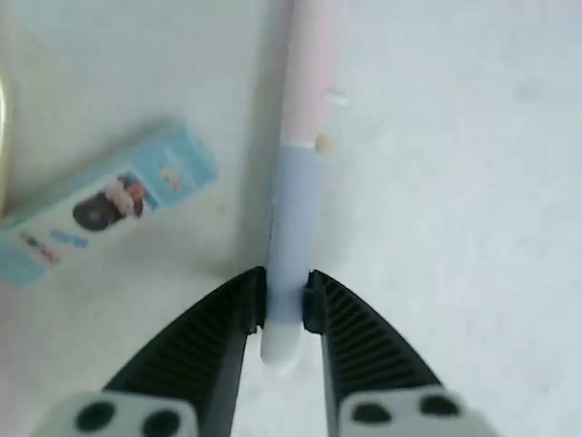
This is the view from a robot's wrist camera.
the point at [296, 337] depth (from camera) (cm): 13.9
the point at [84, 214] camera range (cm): 12.4
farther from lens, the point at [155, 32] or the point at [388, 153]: point at [388, 153]
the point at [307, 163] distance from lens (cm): 12.8
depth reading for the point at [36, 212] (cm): 12.1
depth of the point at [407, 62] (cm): 14.2
